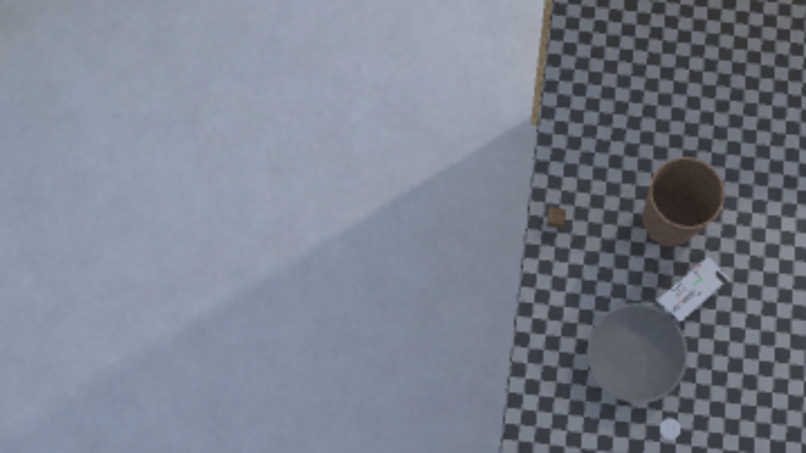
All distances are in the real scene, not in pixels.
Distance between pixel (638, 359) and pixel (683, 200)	196 mm
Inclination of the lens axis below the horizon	73 degrees
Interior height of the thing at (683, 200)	97 mm
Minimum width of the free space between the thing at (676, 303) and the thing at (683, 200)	27 mm
